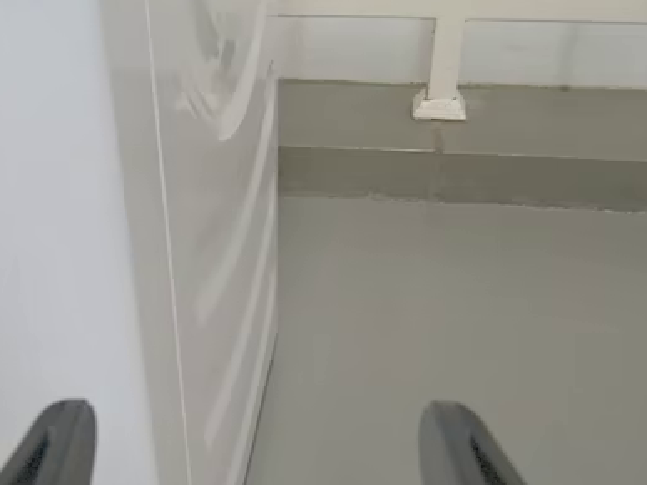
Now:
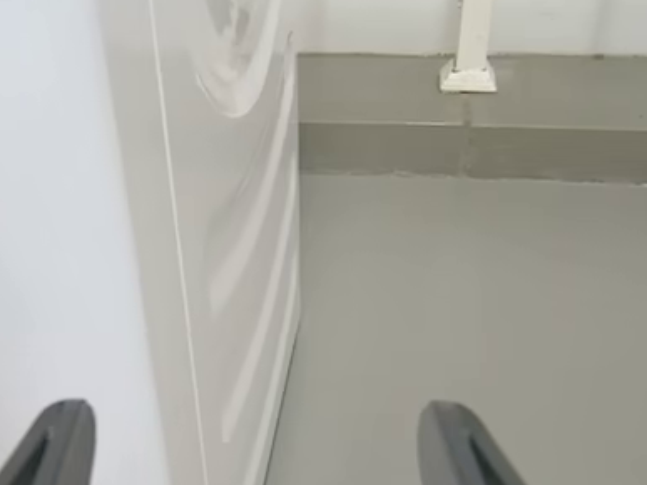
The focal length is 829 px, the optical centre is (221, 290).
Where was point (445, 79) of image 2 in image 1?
[417, 107]
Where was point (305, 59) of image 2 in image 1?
[284, 85]
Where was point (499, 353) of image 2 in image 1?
[467, 370]
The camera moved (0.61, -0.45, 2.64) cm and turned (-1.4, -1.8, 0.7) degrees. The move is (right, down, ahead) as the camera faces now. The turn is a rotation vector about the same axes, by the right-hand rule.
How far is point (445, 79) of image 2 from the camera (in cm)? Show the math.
Same point in image 1: (417, 107)
Lens distortion: small
Without the rotation = (417, 107) rotated by (1.4, 1.8, -0.7) degrees = (444, 82)
Parallax in y = 82 - 79 = 3 px, too small to triangulate
Estimated depth ≈ 114.0 cm
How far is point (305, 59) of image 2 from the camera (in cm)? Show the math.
Same point in image 1: (284, 85)
Lens distortion: small
Without the rotation = (284, 85) rotated by (1.4, 1.8, -0.7) degrees = (308, 62)
Parallax in x = 308 - 305 = 3 px, too small to triangulate
Estimated depth ≈ 122.8 cm
